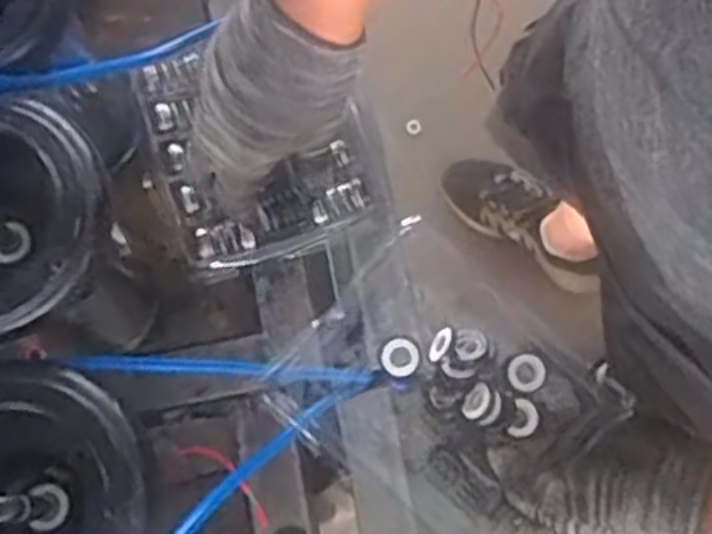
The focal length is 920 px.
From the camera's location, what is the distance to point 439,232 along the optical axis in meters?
1.53

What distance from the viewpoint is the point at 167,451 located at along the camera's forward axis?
59.0 cm

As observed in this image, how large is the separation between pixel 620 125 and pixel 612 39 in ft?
0.14

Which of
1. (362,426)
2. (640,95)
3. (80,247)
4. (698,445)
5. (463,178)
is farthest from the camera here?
(463,178)

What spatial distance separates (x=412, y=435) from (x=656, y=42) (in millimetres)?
289

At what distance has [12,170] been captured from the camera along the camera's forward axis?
1.557 ft

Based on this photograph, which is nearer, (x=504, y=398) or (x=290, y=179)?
(x=504, y=398)

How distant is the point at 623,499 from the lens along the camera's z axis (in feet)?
1.59

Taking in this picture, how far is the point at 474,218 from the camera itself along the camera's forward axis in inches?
54.19

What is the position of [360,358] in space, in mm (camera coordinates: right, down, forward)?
(3, 57, 578)

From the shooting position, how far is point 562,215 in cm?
121.3

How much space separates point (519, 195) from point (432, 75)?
10.37 inches

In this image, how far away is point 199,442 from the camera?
1.939 feet

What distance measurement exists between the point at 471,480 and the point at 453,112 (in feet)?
3.32

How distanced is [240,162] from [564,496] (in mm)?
255

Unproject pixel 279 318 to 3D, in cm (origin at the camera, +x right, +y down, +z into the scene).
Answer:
(-5.0, 3.4, 60.3)

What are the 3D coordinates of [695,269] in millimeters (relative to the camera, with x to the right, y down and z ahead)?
(158, 1, 420)

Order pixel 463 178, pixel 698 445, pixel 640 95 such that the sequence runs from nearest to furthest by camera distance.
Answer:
pixel 640 95 < pixel 698 445 < pixel 463 178

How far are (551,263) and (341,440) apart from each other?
32.59 inches

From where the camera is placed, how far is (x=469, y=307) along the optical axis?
1.49 meters

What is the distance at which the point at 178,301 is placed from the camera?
600 millimetres

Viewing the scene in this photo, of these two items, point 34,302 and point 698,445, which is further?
point 698,445

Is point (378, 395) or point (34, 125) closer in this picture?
point (34, 125)
